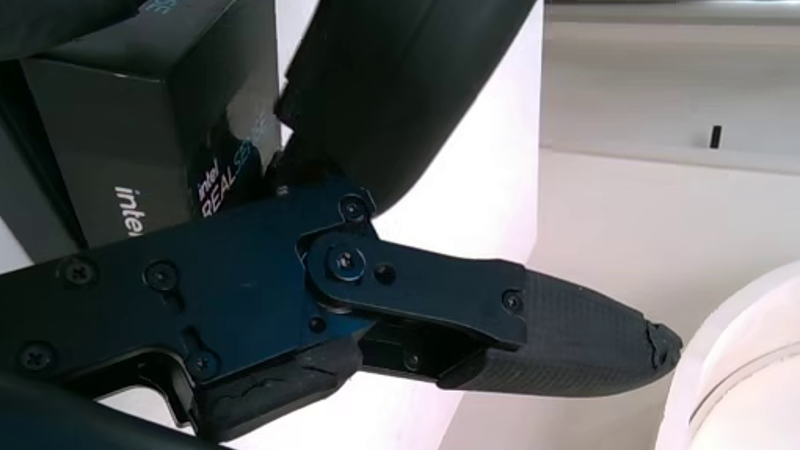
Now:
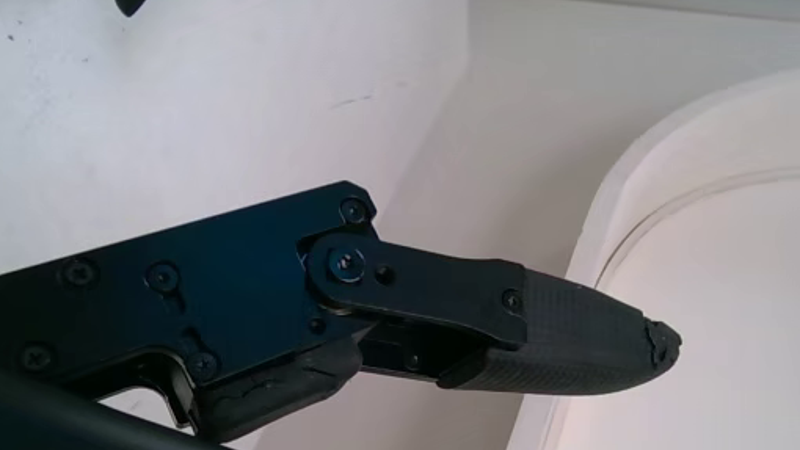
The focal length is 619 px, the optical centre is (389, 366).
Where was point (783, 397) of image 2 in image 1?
out of view
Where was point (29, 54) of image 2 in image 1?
hidden
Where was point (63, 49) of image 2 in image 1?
hidden
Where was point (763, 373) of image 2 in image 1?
out of view
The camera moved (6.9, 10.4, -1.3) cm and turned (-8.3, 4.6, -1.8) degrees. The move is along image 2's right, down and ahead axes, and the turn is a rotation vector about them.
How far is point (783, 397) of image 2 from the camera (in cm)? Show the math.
In image 1: out of view, so can't triangulate
Depth ≈ 72.0 cm
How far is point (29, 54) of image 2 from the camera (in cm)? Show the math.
In image 1: hidden, so can't triangulate
Depth ≈ 33.6 cm
